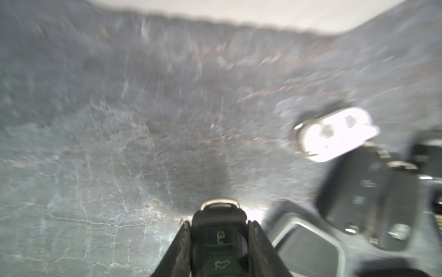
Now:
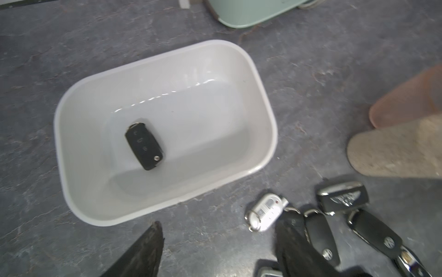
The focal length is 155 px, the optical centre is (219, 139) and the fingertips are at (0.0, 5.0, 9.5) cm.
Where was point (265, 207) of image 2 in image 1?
[341, 125]
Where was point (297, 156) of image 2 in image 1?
[420, 71]
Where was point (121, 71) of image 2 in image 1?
out of view
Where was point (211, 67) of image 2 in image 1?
out of view
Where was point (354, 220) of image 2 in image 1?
out of view
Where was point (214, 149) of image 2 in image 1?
out of view
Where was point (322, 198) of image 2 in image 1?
[431, 150]
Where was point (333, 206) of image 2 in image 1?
[439, 169]
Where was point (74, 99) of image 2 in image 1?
out of view
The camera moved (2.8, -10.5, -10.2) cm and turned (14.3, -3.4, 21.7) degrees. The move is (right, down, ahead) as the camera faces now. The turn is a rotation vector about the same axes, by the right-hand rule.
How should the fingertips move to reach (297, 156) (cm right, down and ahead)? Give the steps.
In image 1: (420, 71)
Lens distortion: small
Corrected for the turn = (420, 71) rotated by (-14.3, 3.4, -21.7) degrees = (386, 45)
Shift in y = 45 - 156 = -111 px
Pixels from centre = 45 - 139 = -94 px
Depth = (focal length * move down - pixels from centre * move ahead) / shift = (155 * (-10.5) - (-94) * (-10.2)) / (-111) = (-1627.5 - 958.8) / (-111) = -2586.3 / (-111) = 23.3 cm
Right of the camera: about 11.8 cm
Down from the camera: about 2.4 cm
Offset = (right, down, depth) - fingertips = (11.8, 2.4, 23.3) - (0.0, 5.0, 9.5) = (11.8, -2.6, 13.8) cm
Between the fingers? no
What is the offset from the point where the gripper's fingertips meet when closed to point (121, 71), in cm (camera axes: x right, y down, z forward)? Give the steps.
In image 1: out of view, so can't triangulate
Estimated depth: about 19.4 cm
Right of the camera: about -12.2 cm
Down from the camera: about -8.1 cm
Offset = (right, down, depth) - fingertips = (-12.2, -8.1, 19.4) - (0.0, 5.0, 9.5) = (-12.2, -13.1, 9.9) cm
Between the fingers? no
